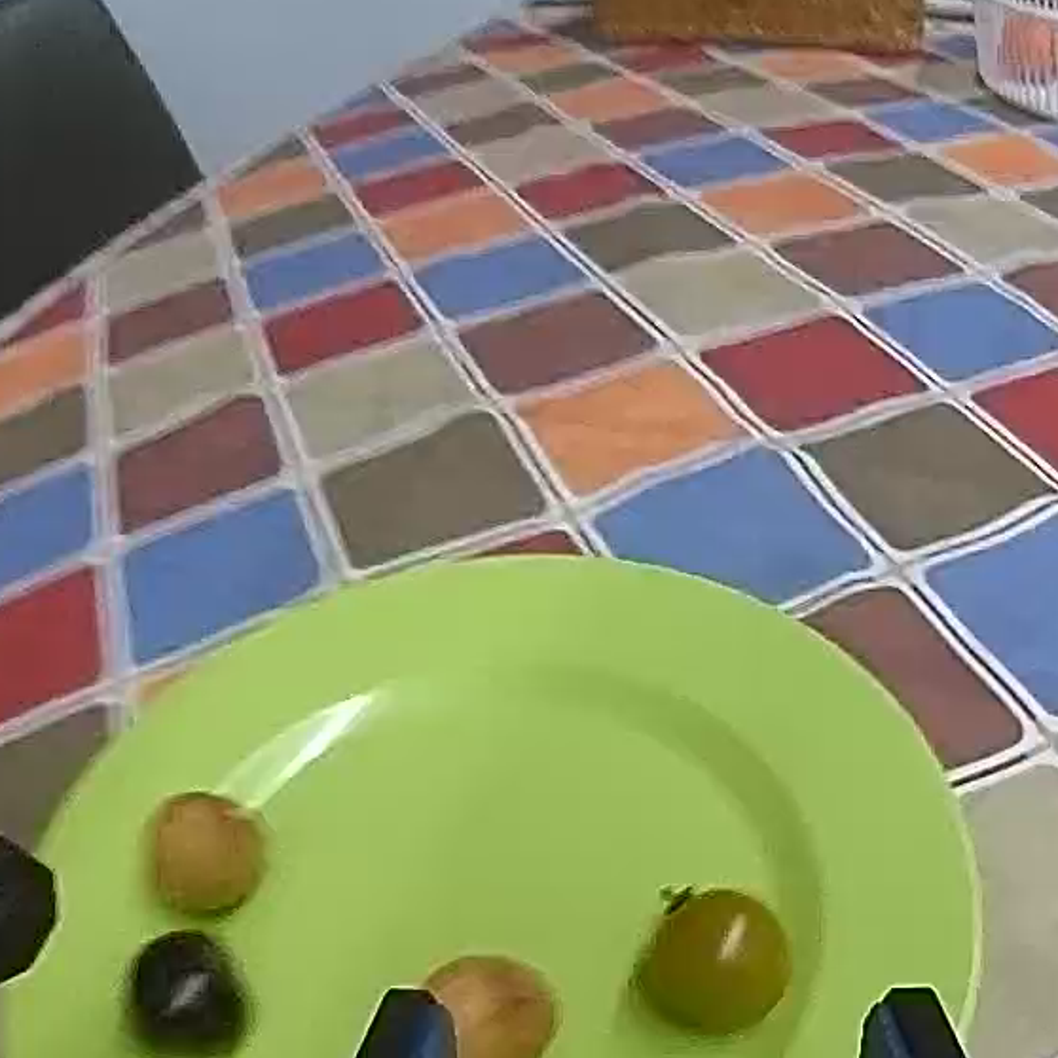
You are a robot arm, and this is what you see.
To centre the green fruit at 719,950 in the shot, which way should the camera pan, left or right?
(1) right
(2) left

(1) right

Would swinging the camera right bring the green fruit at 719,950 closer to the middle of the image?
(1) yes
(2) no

(1) yes

